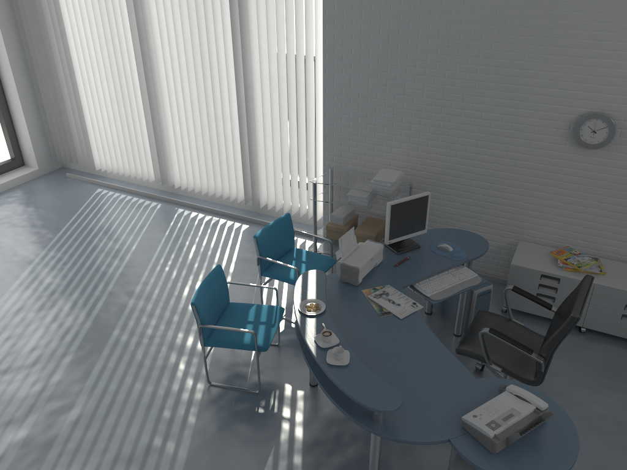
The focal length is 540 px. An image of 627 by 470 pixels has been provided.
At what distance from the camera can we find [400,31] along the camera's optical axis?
4.42 metres

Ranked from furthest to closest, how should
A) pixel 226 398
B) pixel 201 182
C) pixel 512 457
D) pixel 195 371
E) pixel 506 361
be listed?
pixel 201 182 → pixel 195 371 → pixel 226 398 → pixel 506 361 → pixel 512 457

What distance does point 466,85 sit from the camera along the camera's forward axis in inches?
172

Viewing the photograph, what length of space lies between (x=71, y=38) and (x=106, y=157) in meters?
1.43

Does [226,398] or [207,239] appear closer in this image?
[226,398]

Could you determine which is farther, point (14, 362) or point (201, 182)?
point (201, 182)

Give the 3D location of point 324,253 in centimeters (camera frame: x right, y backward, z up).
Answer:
(11, -523, -17)

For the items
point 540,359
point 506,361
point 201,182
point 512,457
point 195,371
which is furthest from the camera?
point 201,182

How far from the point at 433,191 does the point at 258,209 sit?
7.15 ft

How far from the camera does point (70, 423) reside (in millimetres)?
3579

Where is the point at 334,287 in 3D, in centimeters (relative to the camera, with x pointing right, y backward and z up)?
(14, -360, -35)

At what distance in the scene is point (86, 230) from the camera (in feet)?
19.5

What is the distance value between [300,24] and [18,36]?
3.89 metres

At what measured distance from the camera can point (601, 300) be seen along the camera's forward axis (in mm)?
4145

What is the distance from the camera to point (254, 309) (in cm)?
398

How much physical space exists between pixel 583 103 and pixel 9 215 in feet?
19.7

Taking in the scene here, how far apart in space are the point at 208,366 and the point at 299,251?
1.27m

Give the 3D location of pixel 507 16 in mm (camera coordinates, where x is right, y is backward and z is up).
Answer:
(1435, -4009, 1616)

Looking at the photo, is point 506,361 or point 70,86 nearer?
point 506,361

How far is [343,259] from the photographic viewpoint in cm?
366

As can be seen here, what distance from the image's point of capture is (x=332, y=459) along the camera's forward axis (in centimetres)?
331

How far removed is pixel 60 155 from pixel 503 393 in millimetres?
6601

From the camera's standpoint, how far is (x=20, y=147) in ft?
23.7
